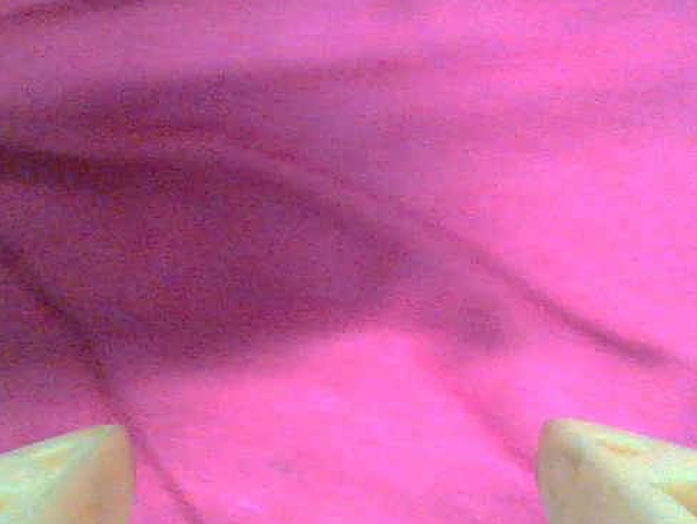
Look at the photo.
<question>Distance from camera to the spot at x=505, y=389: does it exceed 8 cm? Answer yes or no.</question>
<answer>Yes.</answer>
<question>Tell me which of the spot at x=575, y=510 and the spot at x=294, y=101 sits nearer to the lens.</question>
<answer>The spot at x=575, y=510.</answer>
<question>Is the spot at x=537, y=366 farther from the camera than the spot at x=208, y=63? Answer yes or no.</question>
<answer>Yes.</answer>
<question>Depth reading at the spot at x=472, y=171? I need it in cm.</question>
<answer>16.4 cm.</answer>
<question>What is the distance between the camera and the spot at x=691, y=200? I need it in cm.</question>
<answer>18.0 cm.</answer>
